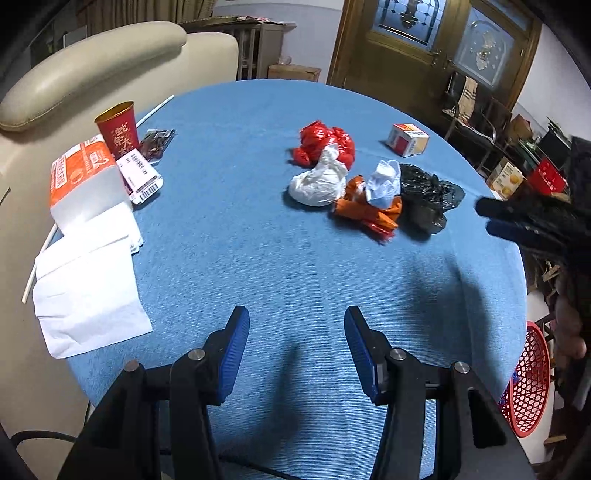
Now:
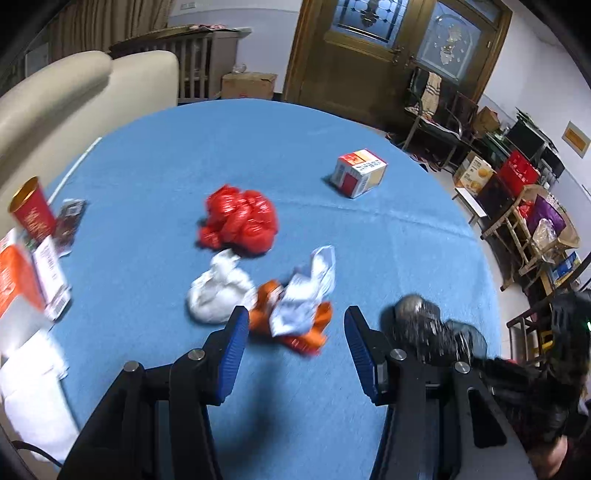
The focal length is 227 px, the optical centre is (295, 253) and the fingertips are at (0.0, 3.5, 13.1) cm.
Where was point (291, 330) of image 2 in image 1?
[378, 199]
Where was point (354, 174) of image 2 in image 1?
[405, 137]
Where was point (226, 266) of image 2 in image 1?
[334, 153]
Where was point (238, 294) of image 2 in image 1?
[339, 176]
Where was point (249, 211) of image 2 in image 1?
[336, 139]
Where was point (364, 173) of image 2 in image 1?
[413, 137]
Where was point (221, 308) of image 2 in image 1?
[326, 184]
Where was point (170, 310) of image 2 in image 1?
[268, 198]
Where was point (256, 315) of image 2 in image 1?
[345, 202]
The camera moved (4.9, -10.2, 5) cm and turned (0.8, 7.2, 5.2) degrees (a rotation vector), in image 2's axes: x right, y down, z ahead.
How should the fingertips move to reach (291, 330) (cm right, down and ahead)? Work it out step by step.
Match in image 1: (378, 199)
Lens distortion: small
Without the rotation = (378, 199) rotated by (-0.8, -7.2, -5.2) degrees = (342, 198)
Shift in y = 198 - 330 = -132 px
Pixels from centre = 198 - 253 = -55 px
Depth = (focal length * move down - pixels from centre * move ahead) / shift = (227 * (-10.2) - (-55) * 5) / (-132) = (-2315.4 - (-275)) / (-132) = -2040.4 / (-132) = 15.5 cm
Right of the camera ≈ -0.3 cm
Down from the camera ≈ 5.5 cm
Offset = (right, down, depth) - fingertips = (-0.3, 5.5, 15.5) - (0.0, 3.5, 13.1) = (-0.3, 2.0, 2.4) cm
Between the fingers? no
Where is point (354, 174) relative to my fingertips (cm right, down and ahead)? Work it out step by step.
Match in image 1: (405, 137)
Lens distortion: too large to triangulate
Depth ≈ 29.6 cm
Right of the camera ≈ 8.3 cm
Down from the camera ≈ -11.1 cm
Offset = (right, down, depth) - fingertips = (8.3, -11.1, 29.6) - (0.0, 3.5, 13.1) = (8.3, -14.6, 16.5) cm
Between the fingers? no
